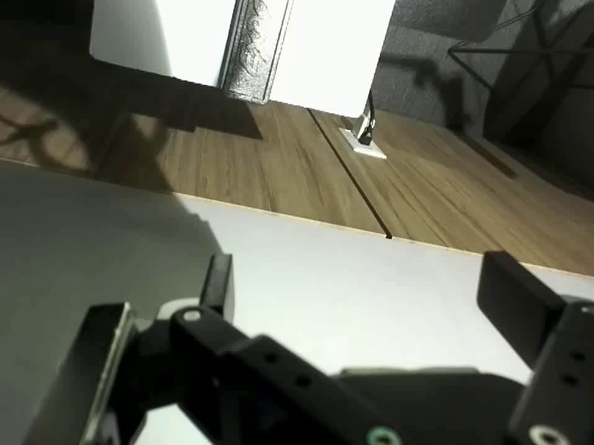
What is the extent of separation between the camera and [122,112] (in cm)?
75.2

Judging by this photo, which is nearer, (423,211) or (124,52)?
(124,52)

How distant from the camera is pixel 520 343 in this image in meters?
0.138

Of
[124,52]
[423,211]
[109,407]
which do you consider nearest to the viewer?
[109,407]

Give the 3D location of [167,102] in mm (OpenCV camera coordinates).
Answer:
(-245, -226, 849)

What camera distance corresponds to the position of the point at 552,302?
129 millimetres

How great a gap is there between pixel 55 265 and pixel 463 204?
70.1cm

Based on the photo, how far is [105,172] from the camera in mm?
571

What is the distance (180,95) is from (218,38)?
1.548 feet

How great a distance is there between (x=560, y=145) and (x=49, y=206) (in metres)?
1.362

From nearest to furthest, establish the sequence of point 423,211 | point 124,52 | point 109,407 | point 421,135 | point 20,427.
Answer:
1. point 109,407
2. point 20,427
3. point 124,52
4. point 423,211
5. point 421,135

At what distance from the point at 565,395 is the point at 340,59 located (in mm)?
437

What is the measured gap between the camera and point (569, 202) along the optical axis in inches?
42.60

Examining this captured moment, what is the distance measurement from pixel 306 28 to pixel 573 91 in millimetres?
1175

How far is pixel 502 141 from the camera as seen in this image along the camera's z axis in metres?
1.425

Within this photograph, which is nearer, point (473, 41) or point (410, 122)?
point (473, 41)

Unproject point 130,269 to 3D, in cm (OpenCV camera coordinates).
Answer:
(-16.1, 4.5, 43.2)

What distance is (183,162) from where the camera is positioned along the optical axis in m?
0.661

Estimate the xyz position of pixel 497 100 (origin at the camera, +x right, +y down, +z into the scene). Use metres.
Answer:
(0.585, -0.359, 1.357)

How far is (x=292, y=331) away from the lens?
432 mm

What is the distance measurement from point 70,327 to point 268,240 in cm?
25.5

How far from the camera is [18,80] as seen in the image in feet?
2.400

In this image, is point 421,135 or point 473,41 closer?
point 473,41
